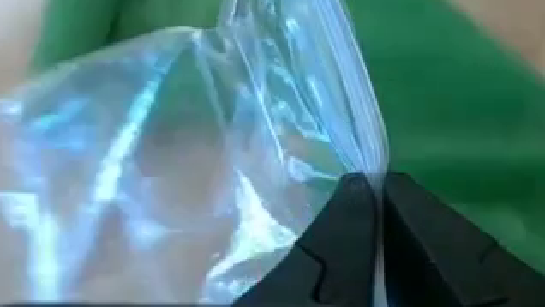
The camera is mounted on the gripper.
* **sensor-to-surface at (119, 95) distance:** 25 cm
* **distance camera to the surface at (59, 24):** 25 cm
* **the surface at (516, 228) depth (from camera):** 21 cm
* **farther from camera (the surface at (321, 266) vs the surface at (468, 129)):** the surface at (468, 129)
